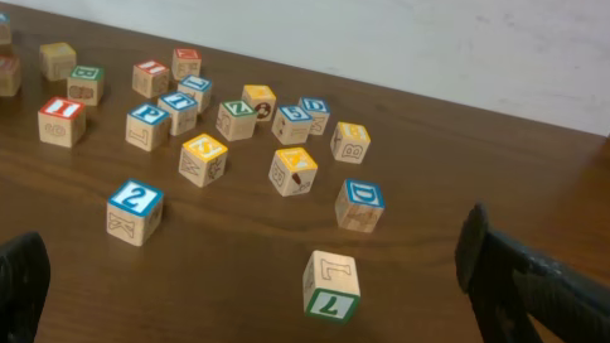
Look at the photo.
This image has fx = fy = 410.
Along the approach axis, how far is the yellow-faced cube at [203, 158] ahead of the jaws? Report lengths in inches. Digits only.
8.9

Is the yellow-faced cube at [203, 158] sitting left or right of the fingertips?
left

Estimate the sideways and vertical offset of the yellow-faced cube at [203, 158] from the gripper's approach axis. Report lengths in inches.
1.5 to the left and 4.0 down

